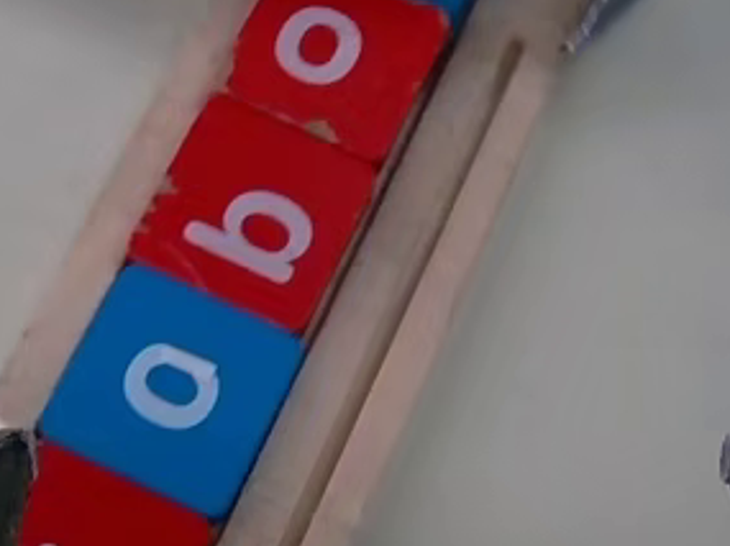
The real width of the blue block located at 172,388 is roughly 1.2 inches.
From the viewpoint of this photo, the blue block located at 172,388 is 6.0 inches away.
